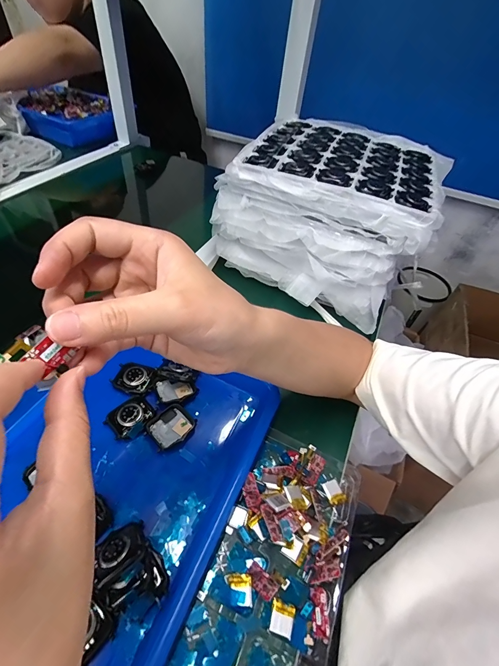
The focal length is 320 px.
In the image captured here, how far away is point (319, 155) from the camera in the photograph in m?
0.475

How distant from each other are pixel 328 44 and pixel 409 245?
0.574 m

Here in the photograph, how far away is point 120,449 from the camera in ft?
1.016

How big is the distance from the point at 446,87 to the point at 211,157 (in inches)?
41.45

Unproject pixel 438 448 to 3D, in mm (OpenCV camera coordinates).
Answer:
(158, 97, 264)

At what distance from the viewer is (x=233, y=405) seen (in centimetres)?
36.0

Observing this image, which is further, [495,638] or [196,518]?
[196,518]

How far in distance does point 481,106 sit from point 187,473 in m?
0.634

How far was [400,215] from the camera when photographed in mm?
400

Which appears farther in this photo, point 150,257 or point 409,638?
point 409,638

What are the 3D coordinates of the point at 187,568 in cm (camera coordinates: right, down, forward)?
(-5.1, 19.3, 26.0)

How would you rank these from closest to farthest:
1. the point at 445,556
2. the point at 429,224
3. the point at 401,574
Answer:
the point at 445,556 < the point at 401,574 < the point at 429,224

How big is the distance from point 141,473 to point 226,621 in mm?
137

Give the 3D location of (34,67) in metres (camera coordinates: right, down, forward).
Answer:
(-0.487, -0.603, 0.719)

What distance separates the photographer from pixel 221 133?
1237mm

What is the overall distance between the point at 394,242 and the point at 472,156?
1.341 ft

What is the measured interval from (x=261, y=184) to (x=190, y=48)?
3.452 feet

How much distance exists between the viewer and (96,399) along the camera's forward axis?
335 millimetres

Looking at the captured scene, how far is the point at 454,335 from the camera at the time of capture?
904 mm

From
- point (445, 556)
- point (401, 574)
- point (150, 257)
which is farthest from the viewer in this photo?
point (401, 574)

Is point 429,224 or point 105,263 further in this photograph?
point 429,224

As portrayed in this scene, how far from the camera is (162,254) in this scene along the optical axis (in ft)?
0.580

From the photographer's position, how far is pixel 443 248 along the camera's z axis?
44.18 inches
